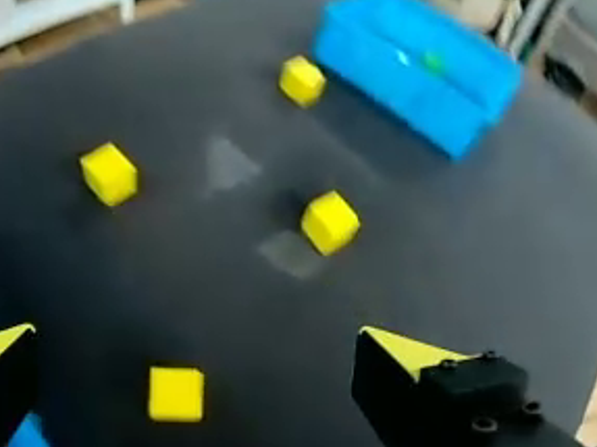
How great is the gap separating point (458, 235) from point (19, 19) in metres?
1.620

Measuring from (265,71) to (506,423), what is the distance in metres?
0.466

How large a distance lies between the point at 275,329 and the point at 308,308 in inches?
1.26

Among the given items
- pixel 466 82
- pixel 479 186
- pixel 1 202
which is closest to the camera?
pixel 1 202

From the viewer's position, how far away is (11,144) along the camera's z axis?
1.091 feet

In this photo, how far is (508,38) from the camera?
1811 millimetres

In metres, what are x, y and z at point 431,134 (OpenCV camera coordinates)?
(0.153, -0.095, 0.471)

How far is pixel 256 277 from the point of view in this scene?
335 millimetres

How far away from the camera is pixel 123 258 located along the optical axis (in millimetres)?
311

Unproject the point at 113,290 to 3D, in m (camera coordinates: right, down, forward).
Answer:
(-0.132, 0.051, 0.296)

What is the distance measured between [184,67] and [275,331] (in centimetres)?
30.5

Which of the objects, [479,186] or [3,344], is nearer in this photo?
[3,344]

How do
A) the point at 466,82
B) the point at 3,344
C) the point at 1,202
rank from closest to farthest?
1. the point at 3,344
2. the point at 1,202
3. the point at 466,82

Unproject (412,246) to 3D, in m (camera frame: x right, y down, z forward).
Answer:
(0.106, 0.022, 0.394)

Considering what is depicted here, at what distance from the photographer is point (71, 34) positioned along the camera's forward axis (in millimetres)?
1476

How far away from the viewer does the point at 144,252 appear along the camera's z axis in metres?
0.319

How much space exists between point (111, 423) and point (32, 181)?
21.3 centimetres

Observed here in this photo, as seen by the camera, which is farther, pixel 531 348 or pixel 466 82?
pixel 466 82

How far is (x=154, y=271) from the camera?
1.028 feet

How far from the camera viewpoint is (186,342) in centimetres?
29.2

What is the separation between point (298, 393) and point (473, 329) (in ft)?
0.555

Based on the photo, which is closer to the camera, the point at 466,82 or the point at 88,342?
the point at 88,342

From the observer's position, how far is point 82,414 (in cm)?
24.2
